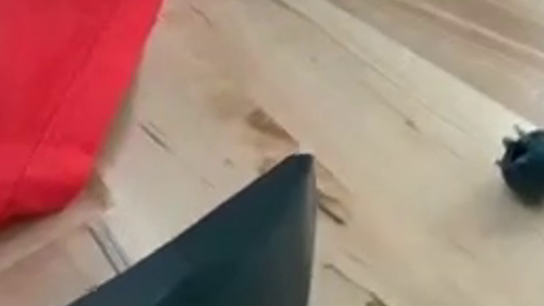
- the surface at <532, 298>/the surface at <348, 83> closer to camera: the surface at <532, 298>
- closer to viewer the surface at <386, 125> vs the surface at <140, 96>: the surface at <386, 125>
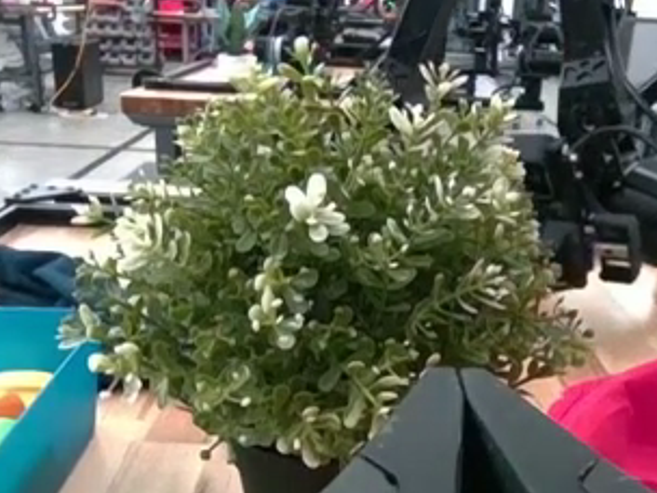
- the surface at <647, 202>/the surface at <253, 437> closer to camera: the surface at <253, 437>
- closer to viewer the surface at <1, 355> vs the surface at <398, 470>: the surface at <398, 470>
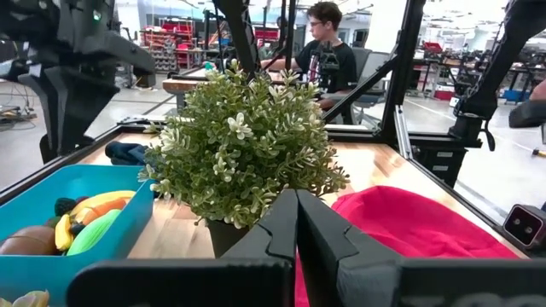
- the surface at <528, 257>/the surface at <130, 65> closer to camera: the surface at <130, 65>
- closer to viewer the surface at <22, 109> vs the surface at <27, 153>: the surface at <27, 153>
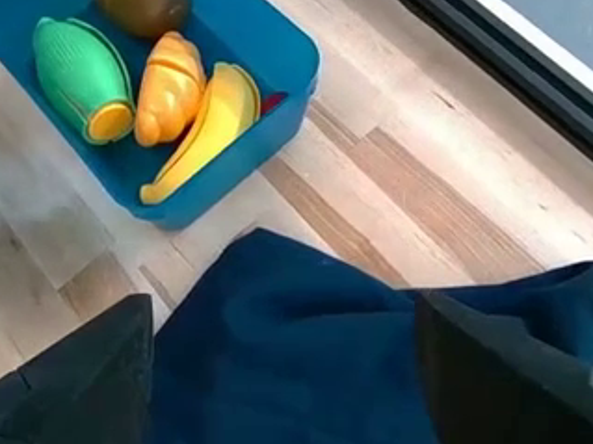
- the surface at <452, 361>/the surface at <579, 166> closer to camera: the surface at <452, 361>
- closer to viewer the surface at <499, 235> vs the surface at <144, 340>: the surface at <144, 340>
